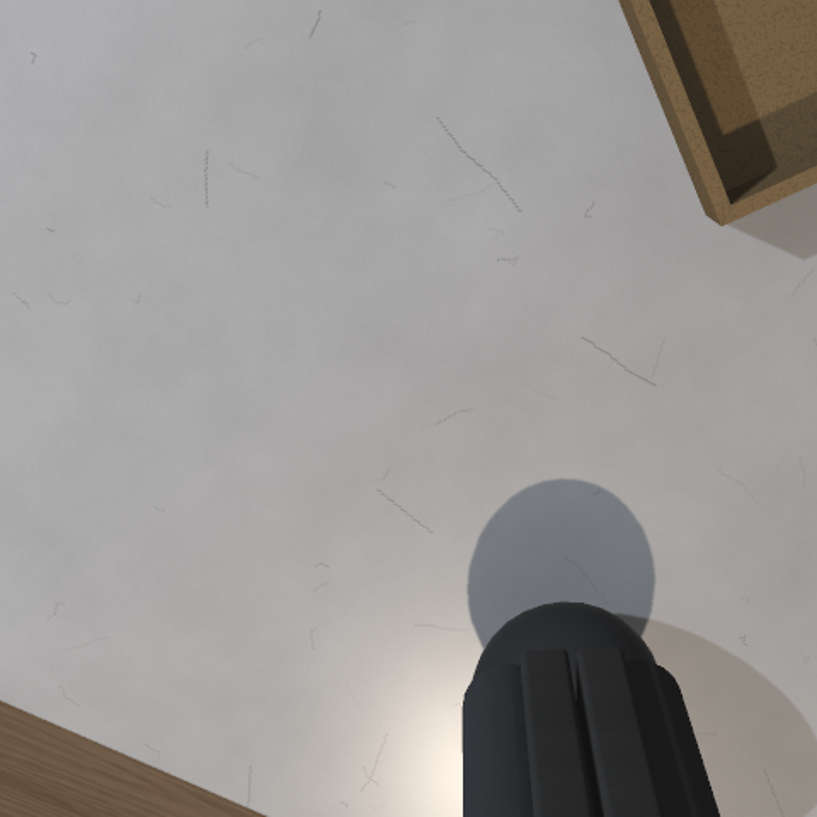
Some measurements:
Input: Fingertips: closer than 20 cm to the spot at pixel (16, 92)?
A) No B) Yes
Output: A
